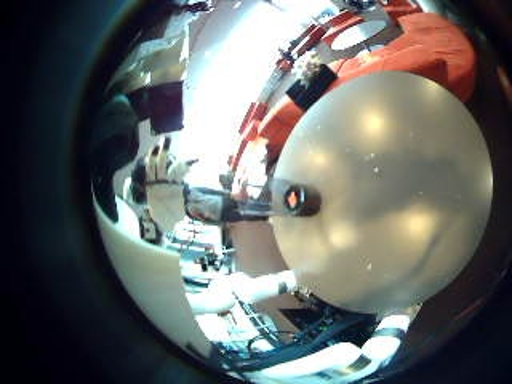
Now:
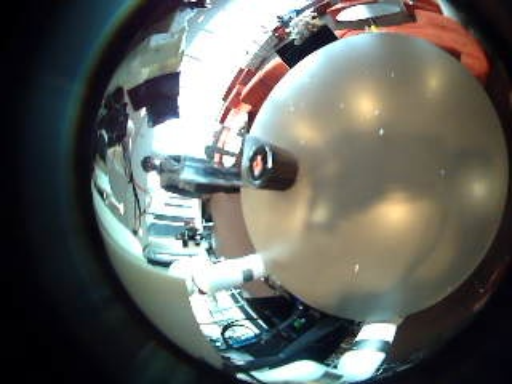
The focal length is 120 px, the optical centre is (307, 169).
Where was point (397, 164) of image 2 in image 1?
[391, 190]
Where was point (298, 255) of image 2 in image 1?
[326, 265]
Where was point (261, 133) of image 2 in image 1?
[287, 170]
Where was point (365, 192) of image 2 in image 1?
[371, 212]
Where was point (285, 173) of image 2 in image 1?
[312, 203]
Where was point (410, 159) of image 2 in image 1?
[400, 185]
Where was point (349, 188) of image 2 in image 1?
[360, 210]
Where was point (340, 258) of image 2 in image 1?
[358, 262]
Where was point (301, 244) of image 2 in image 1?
[329, 255]
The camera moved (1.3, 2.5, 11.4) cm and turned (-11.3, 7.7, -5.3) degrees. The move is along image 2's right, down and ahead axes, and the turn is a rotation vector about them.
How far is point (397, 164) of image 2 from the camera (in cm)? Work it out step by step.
Same point in image 1: (391, 190)
Lens distortion: too large to triangulate
Depth ≈ 17.9 cm
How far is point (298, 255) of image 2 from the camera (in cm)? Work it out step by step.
Same point in image 1: (326, 265)
Lens distortion: too large to triangulate
Depth ≈ 26.5 cm
